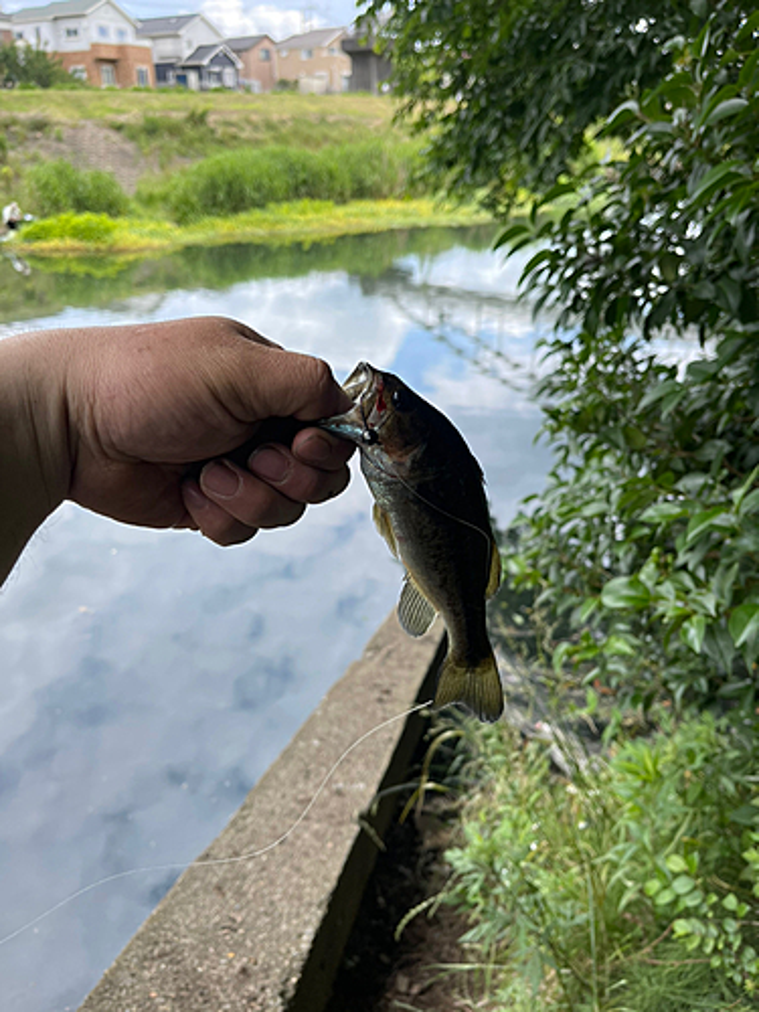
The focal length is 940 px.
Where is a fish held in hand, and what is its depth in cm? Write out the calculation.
Position in the image: (430, 525)
Opposite edges: (365, 363), (494, 719)
Span in pixels = sqrt((494 - 365)^2 + (719 - 363)^2) = 379 px
Actual span: about 20.0 cm
Distance from the camera = focal length * actual span / span in pixels = 940 * 20.0 / 379 = 49.6 cm
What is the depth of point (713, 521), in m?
0.614
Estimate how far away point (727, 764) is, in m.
0.717
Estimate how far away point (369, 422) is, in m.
0.496
